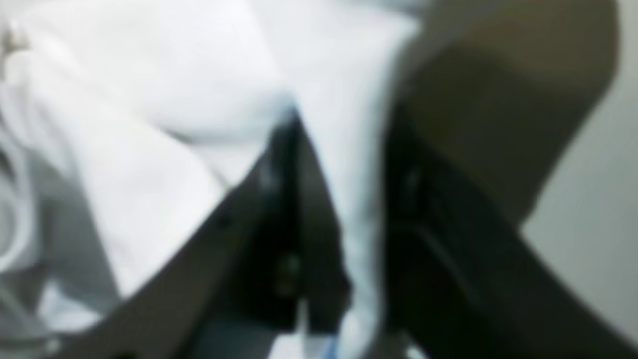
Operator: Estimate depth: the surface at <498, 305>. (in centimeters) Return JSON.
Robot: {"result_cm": 6.5}
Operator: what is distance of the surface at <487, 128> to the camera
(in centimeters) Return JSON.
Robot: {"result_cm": 12.8}
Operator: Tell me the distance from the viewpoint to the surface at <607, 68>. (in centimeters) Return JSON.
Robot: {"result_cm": 10.9}
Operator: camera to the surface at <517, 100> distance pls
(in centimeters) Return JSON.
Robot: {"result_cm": 12.2}
